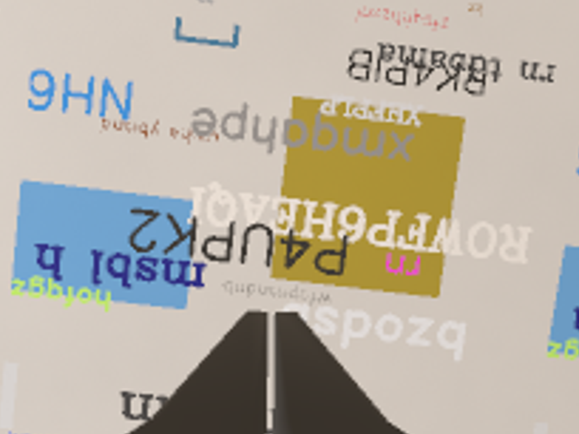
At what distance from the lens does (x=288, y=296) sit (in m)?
0.225

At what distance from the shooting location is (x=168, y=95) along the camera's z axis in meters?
0.213

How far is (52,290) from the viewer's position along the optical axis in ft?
0.734

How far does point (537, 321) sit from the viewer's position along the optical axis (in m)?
0.228

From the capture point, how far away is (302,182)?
0.717ft

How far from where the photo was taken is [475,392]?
0.761ft
